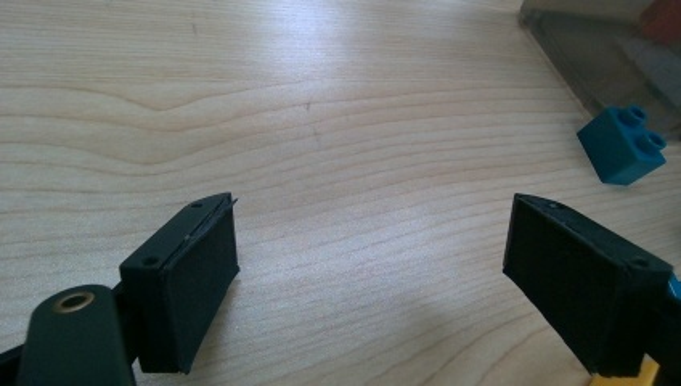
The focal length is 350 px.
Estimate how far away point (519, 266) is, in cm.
8.3
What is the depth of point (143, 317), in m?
0.06
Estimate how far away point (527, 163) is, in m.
0.16
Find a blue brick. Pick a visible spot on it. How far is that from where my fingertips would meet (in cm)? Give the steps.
Where the fingertips would meet: pixel (372, 212), depth ≈ 11.2 cm
Blue brick: pixel (622, 147), depth ≈ 15.5 cm
Forward = object depth − fingertip depth = 15.5 − 11.2 = 4.3 cm
Right of the fingertips ≈ 11.7 cm
Down from the fingertips ≈ -2.7 cm
Distance = √(forward² + right² + down²) = √(4.3² + 11.7² + (-2.7)²) = 12.8 cm
